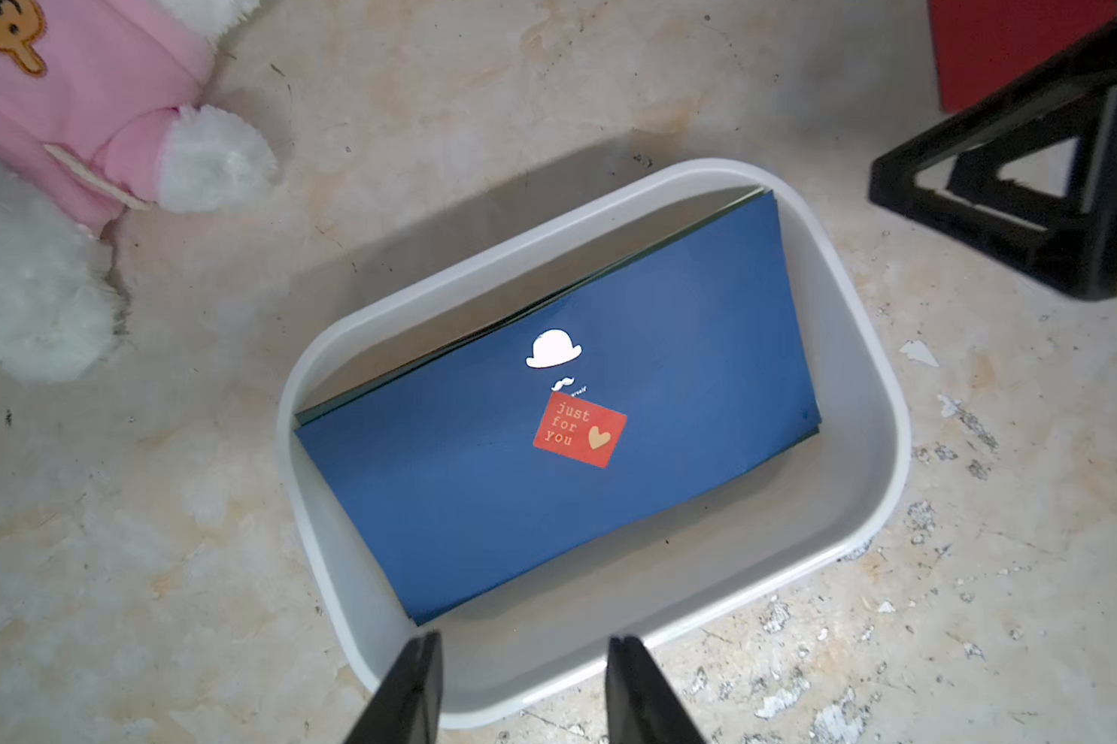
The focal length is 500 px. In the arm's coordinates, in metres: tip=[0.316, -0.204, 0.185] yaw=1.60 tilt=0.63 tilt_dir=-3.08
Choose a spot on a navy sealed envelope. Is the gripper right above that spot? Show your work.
Navy sealed envelope: at (505, 500)
Going straight down, the gripper lands at: (542, 541)
Offset right in the picture ≈ -0.016 m
Offset up in the picture ≈ 0.018 m
Picture right, in the arm's axes = (cos(yaw), sin(yaw)) = (cos(1.60), sin(1.60)) = (-0.029, 1.000)
Picture up, in the arm's axes = (-sin(yaw), cos(yaw)) = (-1.000, -0.029)
Move = offset right × picture right + offset up × picture up = -0.016 × (-0.029, 1.000) + 0.018 × (-1.000, -0.029) = (-0.018, -0.017) m
Goal = tip + move = (0.316, -0.204) + (-0.018, -0.017) = (0.298, -0.221) m
Length of the move = √((-0.018)² + (-0.017)²) = 0.025 m
Lined up (within 0.02 m)? 0.025 ≥ 0.02, so no
